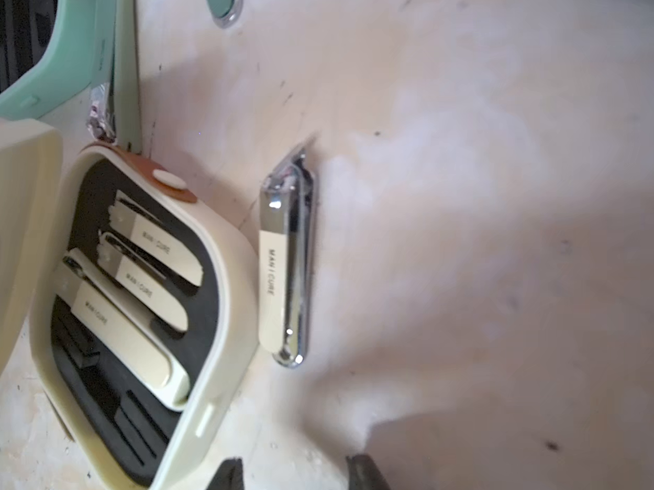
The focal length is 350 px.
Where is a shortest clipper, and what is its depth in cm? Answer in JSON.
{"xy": [290, 186], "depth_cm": 10.2}
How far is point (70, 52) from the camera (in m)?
0.15
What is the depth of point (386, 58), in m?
0.10
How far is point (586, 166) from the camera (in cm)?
7.4
